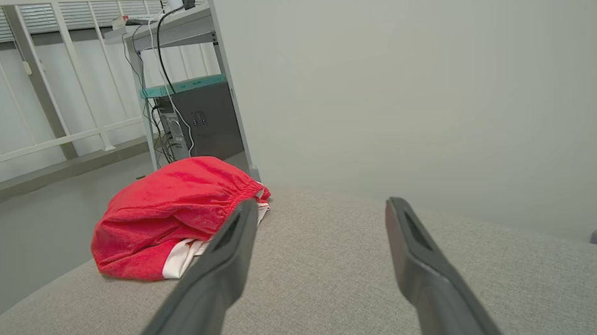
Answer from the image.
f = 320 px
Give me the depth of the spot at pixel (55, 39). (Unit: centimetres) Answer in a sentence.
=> Seen from the camera, the spot at pixel (55, 39) lies at a depth of 196.9 cm.
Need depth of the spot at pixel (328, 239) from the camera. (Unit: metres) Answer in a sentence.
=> The camera is separated from the spot at pixel (328, 239) by 0.391 m.
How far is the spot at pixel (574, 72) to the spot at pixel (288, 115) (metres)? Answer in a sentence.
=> The 3D distance between the spot at pixel (574, 72) and the spot at pixel (288, 115) comes to 0.635 m.
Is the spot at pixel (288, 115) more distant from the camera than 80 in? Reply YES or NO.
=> NO
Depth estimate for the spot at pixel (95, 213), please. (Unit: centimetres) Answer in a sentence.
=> The spot at pixel (95, 213) has a depth from the camera of 181.2 cm.
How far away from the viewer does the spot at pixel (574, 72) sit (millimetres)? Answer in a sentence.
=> The spot at pixel (574, 72) has a depth from the camera of 450 mm.
